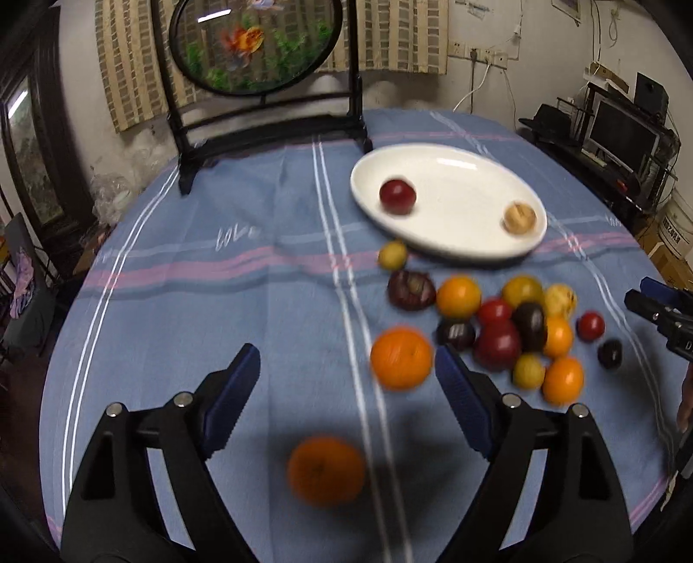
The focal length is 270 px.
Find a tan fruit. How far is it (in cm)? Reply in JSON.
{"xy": [519, 218], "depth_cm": 25.6}
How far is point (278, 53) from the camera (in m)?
0.325
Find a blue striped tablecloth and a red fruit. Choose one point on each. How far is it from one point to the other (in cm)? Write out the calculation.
Blue striped tablecloth: pixel (217, 282), depth ≈ 24.5 cm
Red fruit: pixel (397, 197), depth ≈ 26.4 cm
Offset across the image ≈ 20.3 cm
Depth offset = 26.4 - 24.5 = 1.9 cm
Total distance = √(offset across the image² + depth offset²) = √(20.3² + 1.9²) = 20.4 cm
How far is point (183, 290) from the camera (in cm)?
23.9
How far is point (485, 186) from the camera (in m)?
0.337
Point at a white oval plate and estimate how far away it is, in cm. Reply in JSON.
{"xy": [468, 217], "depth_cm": 29.4}
